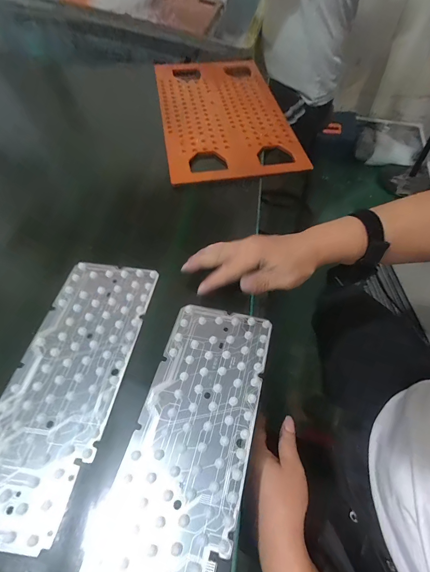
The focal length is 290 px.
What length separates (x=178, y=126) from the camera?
23.00 inches

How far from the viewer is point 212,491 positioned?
0.245m

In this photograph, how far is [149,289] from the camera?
1.249 ft

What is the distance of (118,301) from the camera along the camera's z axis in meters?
0.373

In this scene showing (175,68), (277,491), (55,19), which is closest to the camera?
(277,491)

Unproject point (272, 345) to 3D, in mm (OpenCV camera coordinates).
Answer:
(234, 242, 1122)

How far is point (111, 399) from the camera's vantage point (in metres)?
0.302

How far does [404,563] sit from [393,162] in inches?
66.93

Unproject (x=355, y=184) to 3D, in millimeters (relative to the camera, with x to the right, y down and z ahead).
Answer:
(748, -525, 1494)

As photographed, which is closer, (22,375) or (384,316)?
(22,375)

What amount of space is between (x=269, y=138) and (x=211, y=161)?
12.3cm

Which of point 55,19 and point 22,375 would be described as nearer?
point 22,375

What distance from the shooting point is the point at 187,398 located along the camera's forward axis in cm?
29.6

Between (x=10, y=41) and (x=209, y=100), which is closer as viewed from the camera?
(x=209, y=100)

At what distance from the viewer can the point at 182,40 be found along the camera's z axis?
79.1cm

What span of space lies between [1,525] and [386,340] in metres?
0.622

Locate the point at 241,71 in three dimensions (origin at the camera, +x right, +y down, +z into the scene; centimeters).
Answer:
(6.8, -48.7, 70.2)

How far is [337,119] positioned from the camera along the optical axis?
4.733 ft

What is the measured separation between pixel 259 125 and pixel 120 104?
0.634 metres

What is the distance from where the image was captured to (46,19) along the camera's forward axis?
849 mm

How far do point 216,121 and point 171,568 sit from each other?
2.158 ft

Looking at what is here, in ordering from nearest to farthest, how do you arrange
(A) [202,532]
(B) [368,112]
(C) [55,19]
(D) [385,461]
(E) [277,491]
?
(A) [202,532], (E) [277,491], (D) [385,461], (C) [55,19], (B) [368,112]

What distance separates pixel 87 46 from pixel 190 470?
3.487 feet
